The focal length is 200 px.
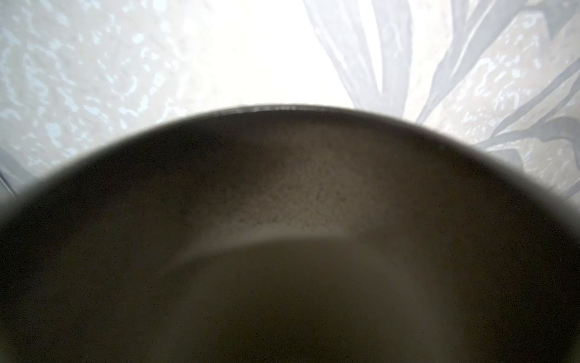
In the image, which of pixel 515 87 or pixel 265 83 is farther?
pixel 515 87

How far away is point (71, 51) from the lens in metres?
0.15

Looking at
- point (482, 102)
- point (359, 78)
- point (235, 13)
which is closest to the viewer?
point (235, 13)

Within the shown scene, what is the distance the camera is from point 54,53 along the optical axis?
0.15m

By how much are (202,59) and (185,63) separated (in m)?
0.01

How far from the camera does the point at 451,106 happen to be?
20.4 cm

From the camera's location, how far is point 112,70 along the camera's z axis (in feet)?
0.52

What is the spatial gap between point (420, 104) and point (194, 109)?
21.5 centimetres

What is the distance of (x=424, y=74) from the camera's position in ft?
0.61

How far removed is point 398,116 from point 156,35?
0.719ft

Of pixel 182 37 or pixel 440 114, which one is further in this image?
pixel 440 114

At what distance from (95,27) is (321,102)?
0.18 metres

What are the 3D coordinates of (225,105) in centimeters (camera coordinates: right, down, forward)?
(-5.7, -6.3, 18.2)

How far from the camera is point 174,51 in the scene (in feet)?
0.52

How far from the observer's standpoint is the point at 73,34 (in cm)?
14.7

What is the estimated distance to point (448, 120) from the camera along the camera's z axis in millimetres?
210

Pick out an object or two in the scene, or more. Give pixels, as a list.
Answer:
- black container (282, 251)

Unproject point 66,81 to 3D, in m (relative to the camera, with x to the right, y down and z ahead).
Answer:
(-0.176, -0.073, 0.160)
